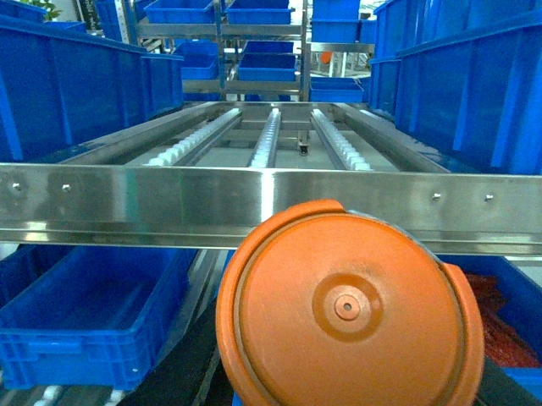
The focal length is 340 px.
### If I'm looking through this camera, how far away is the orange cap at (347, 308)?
6.4 cm.

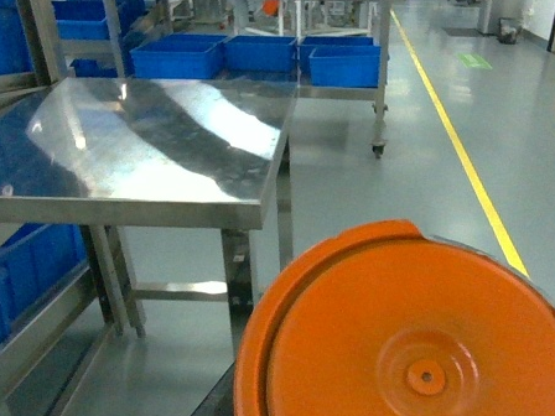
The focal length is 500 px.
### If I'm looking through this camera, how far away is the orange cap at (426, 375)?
6.4 cm.

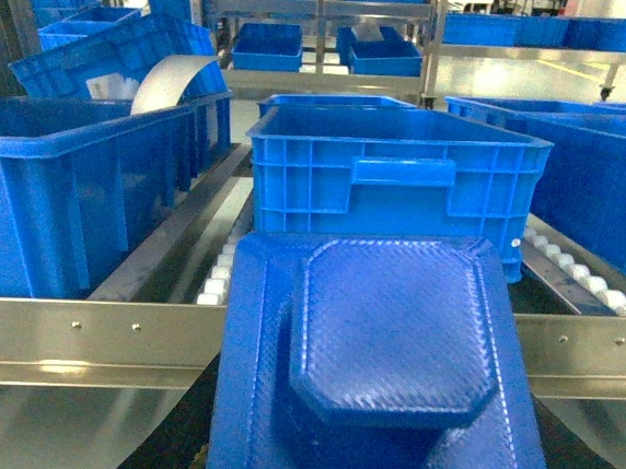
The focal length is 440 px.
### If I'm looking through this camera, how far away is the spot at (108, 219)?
49.8 cm.

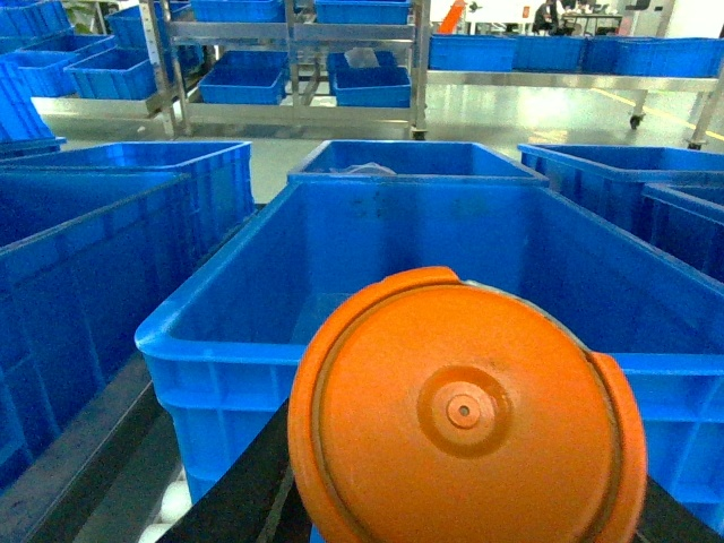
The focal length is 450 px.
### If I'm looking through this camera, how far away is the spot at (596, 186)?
67.8 cm.

